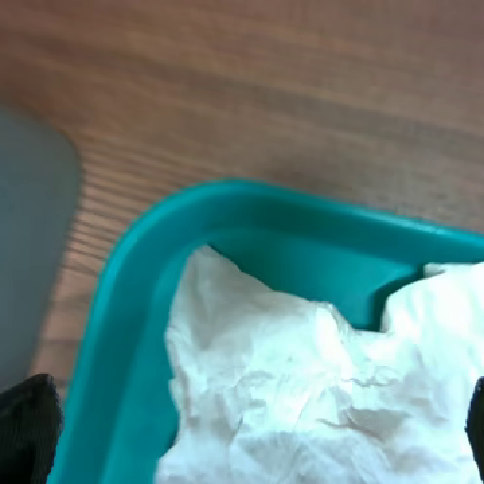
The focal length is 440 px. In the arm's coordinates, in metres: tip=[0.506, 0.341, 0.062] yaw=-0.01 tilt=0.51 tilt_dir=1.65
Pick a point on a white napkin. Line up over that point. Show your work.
White napkin: pixel (317, 402)
Where the gripper would land: (269, 357)
Gap right in the picture ≈ 0.015 m
Gap up in the picture ≈ -0.013 m
Picture right, in the arm's axes = (cos(yaw), sin(yaw)) = (cos(-0.01), sin(-0.01)) = (1.000, -0.010)
Picture up, in the arm's axes = (-sin(yaw), cos(yaw)) = (0.010, 1.000)
Move = gap right × picture right + gap up × picture up = 0.015 × (1.000, -0.010) + (-0.013) × (0.010, 1.000) = (0.015, -0.013) m
Target = tip + move = (0.506, 0.341) + (0.015, -0.013) = (0.521, 0.328) m
Distance to move = √(0.015² + (-0.013)²) = 0.01985 m
Lined up before moving (within 0.02 m)? 0.01985 < 0.02, so yes
